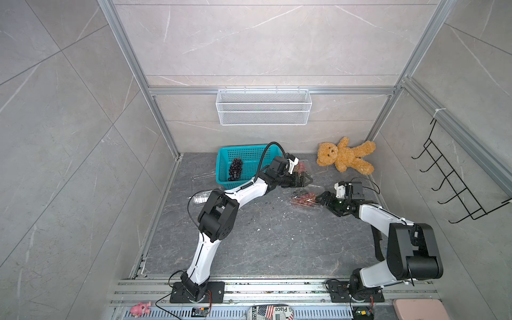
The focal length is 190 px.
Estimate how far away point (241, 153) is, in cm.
114.5
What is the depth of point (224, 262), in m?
0.827
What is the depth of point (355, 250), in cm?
85.8
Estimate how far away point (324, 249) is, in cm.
86.1
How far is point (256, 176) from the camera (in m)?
0.699
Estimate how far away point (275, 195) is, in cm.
104.1
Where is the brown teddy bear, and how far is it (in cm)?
(341, 154), 112.7 cm
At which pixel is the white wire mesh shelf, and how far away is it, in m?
(234, 110), 0.900 m
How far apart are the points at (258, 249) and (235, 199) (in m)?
0.398
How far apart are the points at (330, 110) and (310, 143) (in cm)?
23.9
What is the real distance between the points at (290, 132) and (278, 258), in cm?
69.1
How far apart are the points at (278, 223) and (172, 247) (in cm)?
49.3
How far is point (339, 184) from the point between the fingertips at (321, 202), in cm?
12.3
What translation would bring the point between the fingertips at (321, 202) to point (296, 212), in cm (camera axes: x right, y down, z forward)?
-11.5, 5.5, 3.7
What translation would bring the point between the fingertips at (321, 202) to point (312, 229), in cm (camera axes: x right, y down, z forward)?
-4.7, 12.3, -1.9
